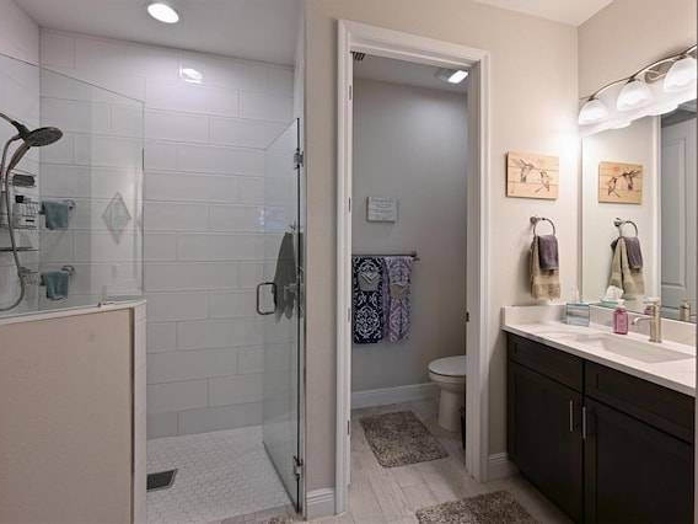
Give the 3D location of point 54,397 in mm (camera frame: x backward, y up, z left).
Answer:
(-1275, -486, 1049)

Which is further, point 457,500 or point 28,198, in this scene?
point 457,500

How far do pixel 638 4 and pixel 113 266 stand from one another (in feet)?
9.45

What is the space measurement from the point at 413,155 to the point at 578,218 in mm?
1405

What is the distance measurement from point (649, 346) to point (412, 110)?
2366 mm

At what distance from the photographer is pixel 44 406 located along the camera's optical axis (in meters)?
1.25

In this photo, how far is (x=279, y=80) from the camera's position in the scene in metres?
2.57

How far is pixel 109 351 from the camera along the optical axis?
1421 mm

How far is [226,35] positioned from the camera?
2188mm

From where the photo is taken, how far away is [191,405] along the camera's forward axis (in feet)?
8.03

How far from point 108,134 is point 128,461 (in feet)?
4.63

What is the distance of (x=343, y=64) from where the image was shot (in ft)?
5.45

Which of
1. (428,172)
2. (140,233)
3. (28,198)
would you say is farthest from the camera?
(428,172)

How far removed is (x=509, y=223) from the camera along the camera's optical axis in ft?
6.43

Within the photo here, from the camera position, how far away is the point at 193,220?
8.00 ft

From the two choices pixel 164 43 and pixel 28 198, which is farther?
pixel 164 43

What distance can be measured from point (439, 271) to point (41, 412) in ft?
8.63

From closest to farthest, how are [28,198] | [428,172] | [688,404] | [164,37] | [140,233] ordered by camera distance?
[688,404] < [28,198] < [140,233] < [164,37] < [428,172]

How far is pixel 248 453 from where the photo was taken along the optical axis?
7.33 feet

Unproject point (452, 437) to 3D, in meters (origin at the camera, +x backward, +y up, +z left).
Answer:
(-2.39, -1.23, -0.73)

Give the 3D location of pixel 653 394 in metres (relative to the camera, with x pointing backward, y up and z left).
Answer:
(-1.19, -0.47, -1.09)

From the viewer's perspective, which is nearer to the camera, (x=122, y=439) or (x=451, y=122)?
(x=122, y=439)

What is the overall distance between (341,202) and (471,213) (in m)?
0.79
